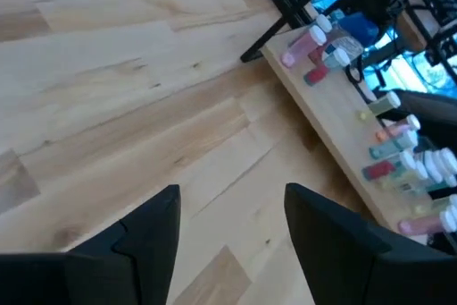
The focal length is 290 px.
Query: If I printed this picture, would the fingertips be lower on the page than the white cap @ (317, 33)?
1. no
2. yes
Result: 2. yes
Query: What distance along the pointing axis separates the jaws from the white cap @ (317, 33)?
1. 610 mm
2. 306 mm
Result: 2. 306 mm
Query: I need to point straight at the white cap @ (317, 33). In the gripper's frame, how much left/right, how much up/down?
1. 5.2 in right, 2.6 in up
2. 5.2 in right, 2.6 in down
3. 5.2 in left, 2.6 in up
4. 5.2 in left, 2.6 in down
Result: 1. 5.2 in right, 2.6 in up
